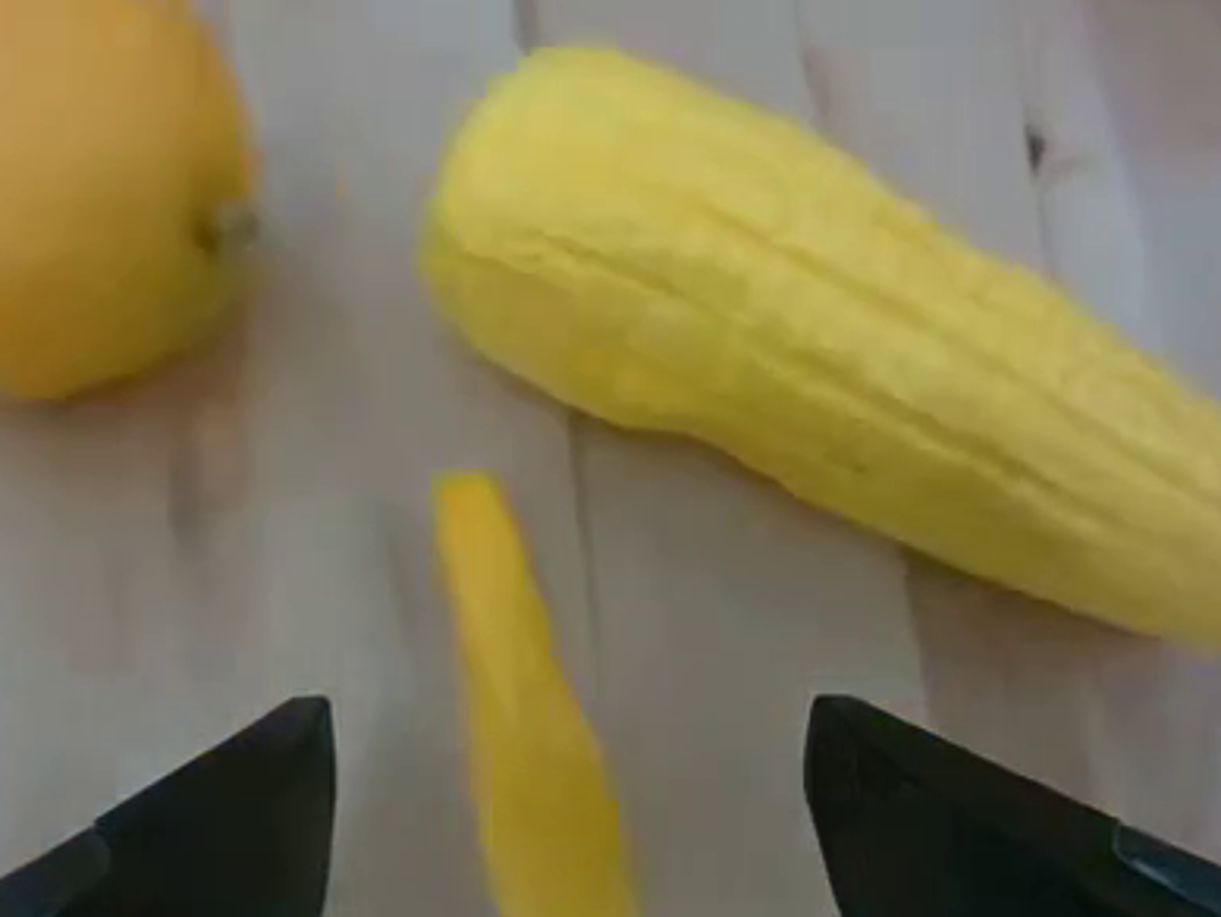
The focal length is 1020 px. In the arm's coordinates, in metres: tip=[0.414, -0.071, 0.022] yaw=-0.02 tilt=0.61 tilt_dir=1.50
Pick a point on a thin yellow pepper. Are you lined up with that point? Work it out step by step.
Thin yellow pepper: pixel (535, 742)
Spot straight below the gripper: (559, 759)
Error right in the image ≈ -0.003 m
Error up in the image ≈ 0.002 m
Image right, in the arm's axes = (cos(yaw), sin(yaw)) = (cos(-0.02), sin(-0.02)) = (1.000, -0.020)
Image up, in the arm's axes = (-sin(yaw), cos(yaw)) = (0.020, 1.000)
Move = error right × image right + error up × image up = -0.003 × (1.000, -0.020) + 0.002 × (0.020, 1.000) = (-0.003, 0.002) m
New position = tip + move = (0.414, -0.071) + (-0.003, 0.002) = (0.411, -0.069) m
Distance to move = √((-0.003)² + 0.002²) = 0.004 m
Lined up (within 0.02 m)? 0.004 < 0.02, so yes
